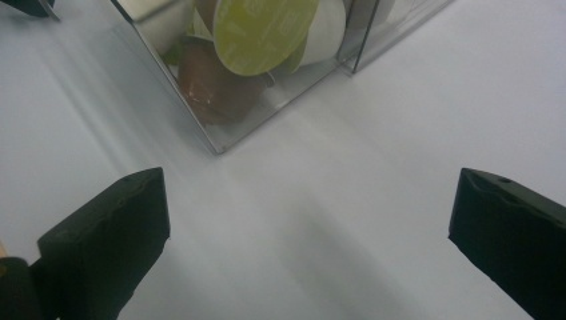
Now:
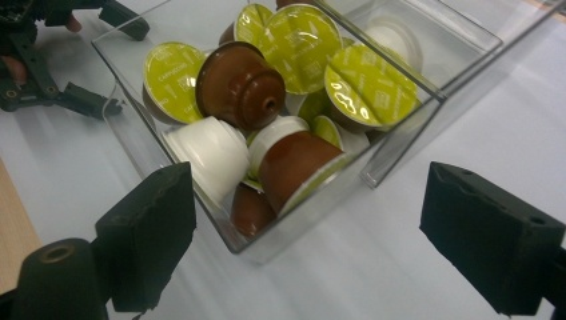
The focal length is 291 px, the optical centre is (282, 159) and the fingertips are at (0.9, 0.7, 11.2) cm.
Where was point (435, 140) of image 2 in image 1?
[422, 28]
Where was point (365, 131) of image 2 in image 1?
out of view
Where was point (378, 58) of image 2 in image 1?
out of view
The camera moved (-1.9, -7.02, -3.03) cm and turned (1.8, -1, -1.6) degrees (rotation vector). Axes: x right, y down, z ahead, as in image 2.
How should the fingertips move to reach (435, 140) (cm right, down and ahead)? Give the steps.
Match in image 1: (422, 28)
Lens distortion: small
Without the rotation = (422, 28) rotated by (-1.8, 1, 1.6) degrees = (430, 42)
Shift in y = 42 - 140 = -98 px
Pixels from centre = 42 - 159 = -117 px
Depth = (focal length * move down - pixels from centre * move ahead) / shift = (291 * (-7.02) - (-117) * (-3.03)) / (-98) = (-2042.82 - 354.51) / (-98) = -2397.33 / (-98) = 24.5 cm
Right of the camera = (x - centre x) * depth / focal length = (435 - 282) * 24.5 / 291 = 12.9 cm
Down from the camera = (y - centre y) * depth / focal length = (140 - 159) * 24.5 / 291 = -1.6 cm
From the fingertips = (right, down, depth) - fingertips = (12.9, -1.6, 24.5) - (0.9, 0.7, 11.2) = (12.0, -2.3, 13.3) cm
Between the fingers? no
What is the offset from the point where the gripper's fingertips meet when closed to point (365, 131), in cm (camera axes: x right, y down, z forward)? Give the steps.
Match in image 1: out of view, so can't triangulate
Depth ~ 16.9 cm
Right of the camera = (x - centre x) * depth / focal length = (365 - 282) * 16.9 / 291 = 4.8 cm
Down from the camera = (y - centre y) * depth / focal length = (131 - 159) * 16.9 / 291 = -1.6 cm
From the fingertips = (right, down, depth) - fingertips = (4.8, -1.6, 16.9) - (0.9, 0.7, 11.2) = (3.9, -2.3, 5.7) cm
Between the fingers? no
